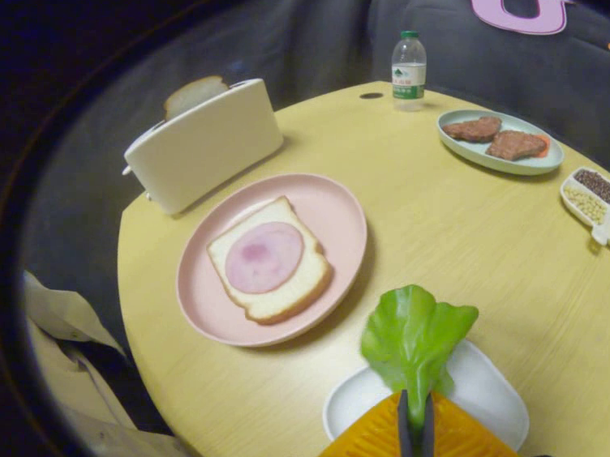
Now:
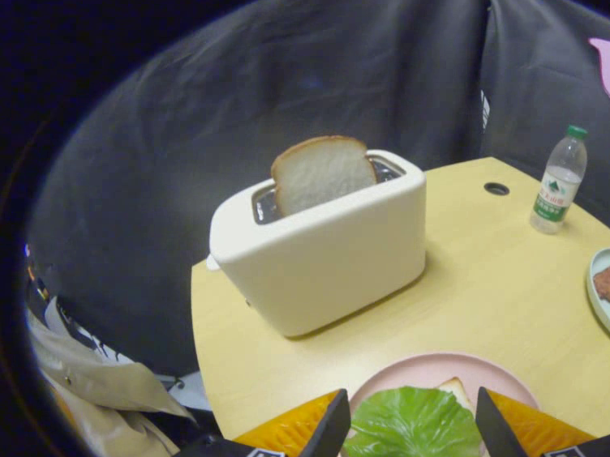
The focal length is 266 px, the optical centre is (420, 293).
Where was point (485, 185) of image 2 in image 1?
[361, 96]
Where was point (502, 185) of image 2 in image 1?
[377, 93]
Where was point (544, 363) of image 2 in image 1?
[384, 187]
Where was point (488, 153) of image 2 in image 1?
[375, 79]
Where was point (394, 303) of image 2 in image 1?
[256, 173]
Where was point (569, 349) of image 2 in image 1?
[414, 176]
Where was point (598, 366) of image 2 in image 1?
[453, 188]
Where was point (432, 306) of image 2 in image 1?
[285, 168]
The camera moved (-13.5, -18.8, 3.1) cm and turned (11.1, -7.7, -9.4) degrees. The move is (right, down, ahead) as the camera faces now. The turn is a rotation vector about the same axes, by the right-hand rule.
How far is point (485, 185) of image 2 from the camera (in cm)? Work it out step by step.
Same point in image 1: (361, 96)
Lens distortion: too large to triangulate
Depth by eye ~ 53.1 cm
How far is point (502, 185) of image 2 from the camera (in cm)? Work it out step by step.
Same point in image 1: (377, 93)
Lens distortion: too large to triangulate
Depth by eye ~ 53.3 cm
